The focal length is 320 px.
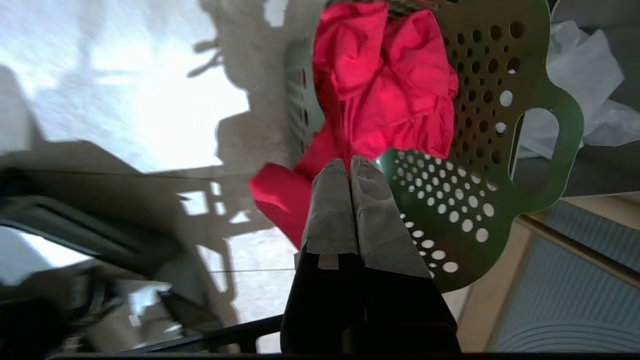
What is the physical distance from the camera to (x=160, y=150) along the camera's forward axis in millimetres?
575

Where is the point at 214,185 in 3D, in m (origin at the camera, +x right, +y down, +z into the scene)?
(-0.212, 0.011, 0.623)

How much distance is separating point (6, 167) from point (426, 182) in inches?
27.73

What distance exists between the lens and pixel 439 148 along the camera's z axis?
0.528 metres

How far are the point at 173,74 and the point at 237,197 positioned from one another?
251 millimetres

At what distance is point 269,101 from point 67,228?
14.44 inches

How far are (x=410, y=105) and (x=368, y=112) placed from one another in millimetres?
63

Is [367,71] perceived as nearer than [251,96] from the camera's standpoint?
Yes

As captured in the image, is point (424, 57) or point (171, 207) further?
point (171, 207)

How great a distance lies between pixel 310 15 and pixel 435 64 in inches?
10.02

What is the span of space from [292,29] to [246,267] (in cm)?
48.8

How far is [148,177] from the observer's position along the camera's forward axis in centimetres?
58.5

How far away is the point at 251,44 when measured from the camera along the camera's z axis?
1.846 feet

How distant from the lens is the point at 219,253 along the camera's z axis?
0.672 metres

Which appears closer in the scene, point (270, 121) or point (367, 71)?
point (367, 71)

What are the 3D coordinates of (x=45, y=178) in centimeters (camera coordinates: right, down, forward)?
(-47.2, -0.1, 53.7)

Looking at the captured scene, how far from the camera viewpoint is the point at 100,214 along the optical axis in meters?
0.579

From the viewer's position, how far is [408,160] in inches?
24.89

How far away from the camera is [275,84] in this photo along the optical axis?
0.597 m

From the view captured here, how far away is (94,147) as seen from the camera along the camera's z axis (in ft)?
1.785

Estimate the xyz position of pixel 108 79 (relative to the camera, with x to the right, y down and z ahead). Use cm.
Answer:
(-35.1, -16.3, 51.9)
